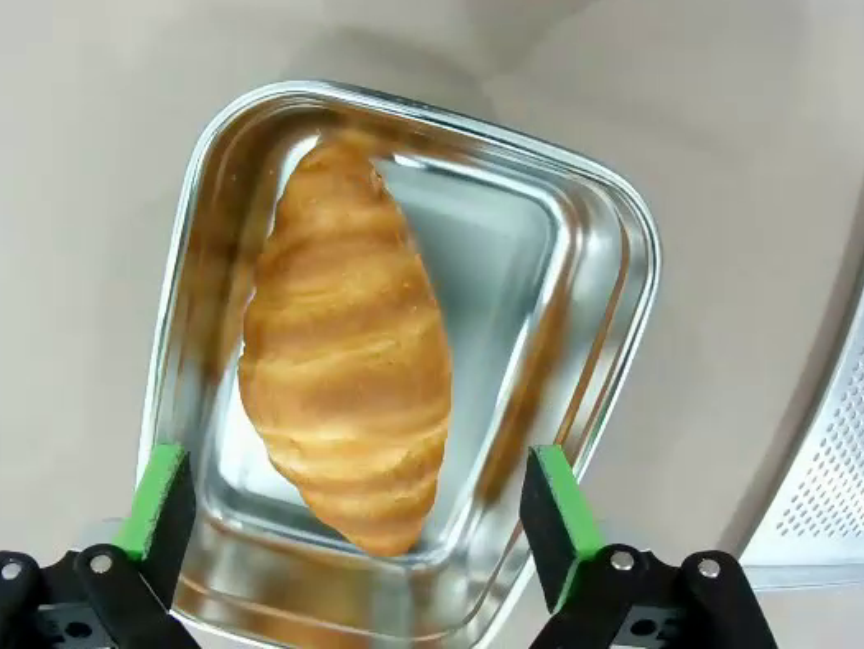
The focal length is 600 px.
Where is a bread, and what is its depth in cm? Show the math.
Pixel: (344, 354)
Endpoints: (242, 342), (446, 342)
Size in pixels = 446 - 242 = 204 px
Actual size: about 6.3 cm
Distance from the camera = focal length * actual size / size in pixels = 600 * 6.3 / 204 = 18.5 cm
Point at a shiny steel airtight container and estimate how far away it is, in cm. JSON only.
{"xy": [589, 270], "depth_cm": 17.8}
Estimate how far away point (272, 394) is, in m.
0.174
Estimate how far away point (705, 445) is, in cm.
22.1
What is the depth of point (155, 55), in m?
0.190
